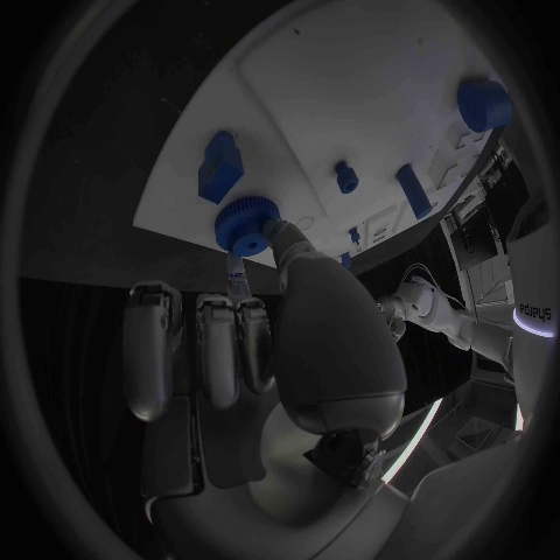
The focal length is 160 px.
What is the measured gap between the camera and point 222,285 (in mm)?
270

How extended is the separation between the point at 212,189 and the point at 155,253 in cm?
12.2

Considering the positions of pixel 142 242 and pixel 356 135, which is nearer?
pixel 356 135

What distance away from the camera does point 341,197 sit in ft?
0.399

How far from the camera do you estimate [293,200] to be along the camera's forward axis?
132mm

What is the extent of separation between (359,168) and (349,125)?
0.037m

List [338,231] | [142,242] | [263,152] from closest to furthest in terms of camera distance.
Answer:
[263,152] < [142,242] < [338,231]

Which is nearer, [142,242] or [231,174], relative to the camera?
[231,174]

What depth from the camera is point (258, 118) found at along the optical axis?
0.214 ft

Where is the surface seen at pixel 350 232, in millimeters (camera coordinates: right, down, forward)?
(113, -56, 219)

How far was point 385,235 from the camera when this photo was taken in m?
0.261

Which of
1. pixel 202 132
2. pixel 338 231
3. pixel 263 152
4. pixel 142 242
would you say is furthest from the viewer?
pixel 338 231

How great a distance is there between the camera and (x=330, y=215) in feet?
0.466

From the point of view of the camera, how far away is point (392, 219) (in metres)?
0.207

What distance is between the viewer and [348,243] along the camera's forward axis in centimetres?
26.7

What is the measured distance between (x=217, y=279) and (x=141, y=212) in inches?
6.33

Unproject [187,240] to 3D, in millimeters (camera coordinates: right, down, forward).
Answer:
(-85, -29, 133)

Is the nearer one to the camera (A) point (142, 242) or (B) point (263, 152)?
(B) point (263, 152)

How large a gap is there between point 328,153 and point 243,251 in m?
0.096

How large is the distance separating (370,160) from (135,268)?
9.78 inches

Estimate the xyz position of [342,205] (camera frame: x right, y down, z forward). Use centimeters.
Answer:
(6.1, -5.4, 13.2)

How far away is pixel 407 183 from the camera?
95 millimetres

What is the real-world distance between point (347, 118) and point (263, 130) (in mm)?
46
